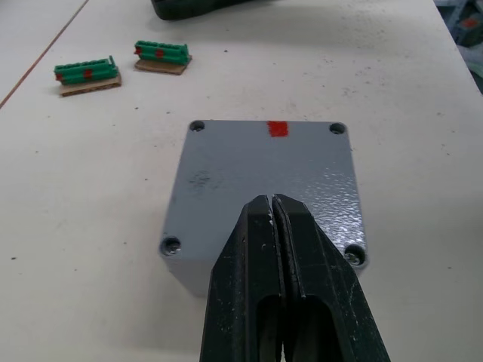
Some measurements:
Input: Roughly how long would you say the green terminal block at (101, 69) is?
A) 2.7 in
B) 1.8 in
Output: B
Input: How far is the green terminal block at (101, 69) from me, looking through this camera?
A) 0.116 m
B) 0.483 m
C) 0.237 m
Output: C
